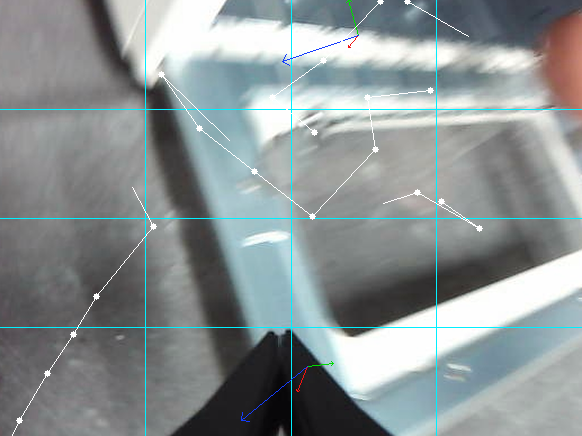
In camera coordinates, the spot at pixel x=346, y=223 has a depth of twenty-seven centimetres.
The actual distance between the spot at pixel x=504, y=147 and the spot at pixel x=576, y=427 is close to twenty centimetres.
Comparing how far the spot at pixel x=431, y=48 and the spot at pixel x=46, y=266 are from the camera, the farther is the spot at pixel x=431, y=48.
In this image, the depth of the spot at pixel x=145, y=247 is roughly twenty-one centimetres.
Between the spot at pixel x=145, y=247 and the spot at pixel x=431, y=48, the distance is twenty centimetres.
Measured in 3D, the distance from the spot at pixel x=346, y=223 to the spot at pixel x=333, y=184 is two centimetres.
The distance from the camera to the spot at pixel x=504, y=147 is thirty-nine centimetres.
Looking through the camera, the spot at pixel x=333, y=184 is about twenty-eight centimetres away.
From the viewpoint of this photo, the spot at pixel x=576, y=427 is thirty-one centimetres away.
